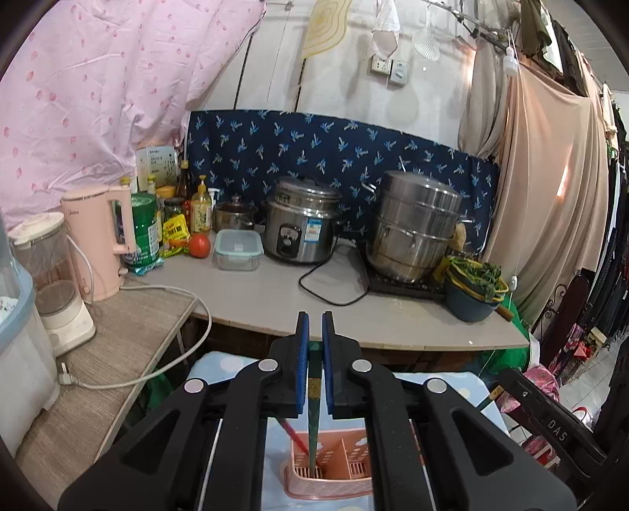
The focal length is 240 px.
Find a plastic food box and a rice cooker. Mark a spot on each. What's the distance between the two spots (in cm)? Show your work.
Plastic food box: pixel (238, 250), depth ≈ 67.8 cm
Rice cooker: pixel (301, 224), depth ≈ 72.7 cm
Gap in the image plane ≈ 19.7 cm
Depth gap = 72.7 - 67.8 = 4.9 cm
Total distance = √(gap in the image plane² + depth gap²) = √(19.7² + 4.9²) = 20.3 cm
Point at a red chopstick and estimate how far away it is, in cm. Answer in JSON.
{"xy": [293, 434], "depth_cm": 19.2}
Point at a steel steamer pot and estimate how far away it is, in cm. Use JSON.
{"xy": [413, 228], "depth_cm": 64.7}
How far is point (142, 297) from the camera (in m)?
0.445
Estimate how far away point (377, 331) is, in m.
0.560
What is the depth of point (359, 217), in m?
1.057
